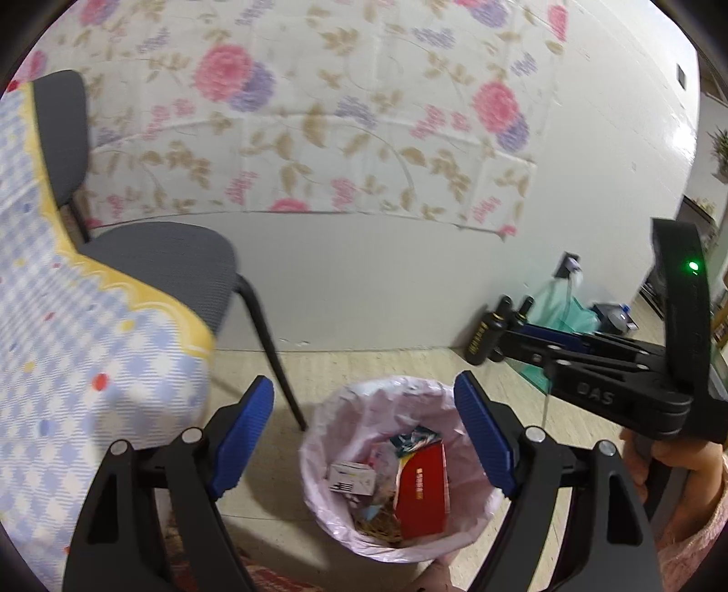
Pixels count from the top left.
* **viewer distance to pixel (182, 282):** 22.1cm
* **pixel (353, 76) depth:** 34.6cm
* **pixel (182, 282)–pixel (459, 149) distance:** 50.5cm
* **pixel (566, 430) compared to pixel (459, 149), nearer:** pixel (459, 149)
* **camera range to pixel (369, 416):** 42.6cm
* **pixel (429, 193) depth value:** 51.2cm
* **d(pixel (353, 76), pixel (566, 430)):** 105.6cm
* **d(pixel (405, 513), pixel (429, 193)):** 55.5cm
